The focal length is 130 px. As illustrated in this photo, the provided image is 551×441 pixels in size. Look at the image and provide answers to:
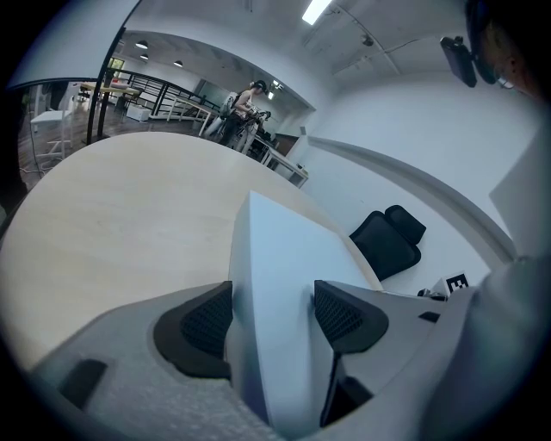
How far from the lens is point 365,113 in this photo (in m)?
1.329

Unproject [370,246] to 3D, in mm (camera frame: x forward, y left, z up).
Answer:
(856, -736, -218)

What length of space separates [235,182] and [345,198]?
1438 mm

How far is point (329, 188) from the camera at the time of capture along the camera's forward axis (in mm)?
1727

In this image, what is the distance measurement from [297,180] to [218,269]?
101.53 inches

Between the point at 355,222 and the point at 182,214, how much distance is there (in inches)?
55.29

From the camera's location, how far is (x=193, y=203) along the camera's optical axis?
0.194 metres

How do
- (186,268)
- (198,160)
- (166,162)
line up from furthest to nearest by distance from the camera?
1. (198,160)
2. (166,162)
3. (186,268)

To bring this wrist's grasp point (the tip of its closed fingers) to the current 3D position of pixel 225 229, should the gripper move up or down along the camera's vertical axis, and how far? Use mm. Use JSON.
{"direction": "up", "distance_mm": 36}

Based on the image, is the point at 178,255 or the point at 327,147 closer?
the point at 178,255

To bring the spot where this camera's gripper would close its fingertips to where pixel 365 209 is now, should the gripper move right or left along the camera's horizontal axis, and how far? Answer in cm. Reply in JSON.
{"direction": "right", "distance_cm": 90.0}

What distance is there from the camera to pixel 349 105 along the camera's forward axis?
169.7 cm

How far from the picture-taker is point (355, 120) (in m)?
1.487

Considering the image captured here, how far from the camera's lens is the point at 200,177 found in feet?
0.850

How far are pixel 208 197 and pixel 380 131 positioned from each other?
182.3 centimetres

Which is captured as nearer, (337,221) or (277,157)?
(337,221)

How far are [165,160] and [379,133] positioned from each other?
6.040ft

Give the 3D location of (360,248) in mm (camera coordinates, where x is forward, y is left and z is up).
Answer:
(906, -675, -238)

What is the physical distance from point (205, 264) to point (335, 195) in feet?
5.621

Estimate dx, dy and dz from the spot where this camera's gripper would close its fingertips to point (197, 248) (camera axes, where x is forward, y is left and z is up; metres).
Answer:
(0.035, 0.103, 0.016)

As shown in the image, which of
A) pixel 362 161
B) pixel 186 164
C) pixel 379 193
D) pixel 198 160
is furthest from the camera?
pixel 362 161

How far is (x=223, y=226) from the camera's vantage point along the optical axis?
0.660 ft

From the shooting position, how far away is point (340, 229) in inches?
27.22

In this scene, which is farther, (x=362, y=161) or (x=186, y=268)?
(x=362, y=161)

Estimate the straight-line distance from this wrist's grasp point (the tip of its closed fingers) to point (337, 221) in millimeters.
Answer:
1486

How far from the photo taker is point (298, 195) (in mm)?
656

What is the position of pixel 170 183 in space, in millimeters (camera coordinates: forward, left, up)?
(190, 183, 62)
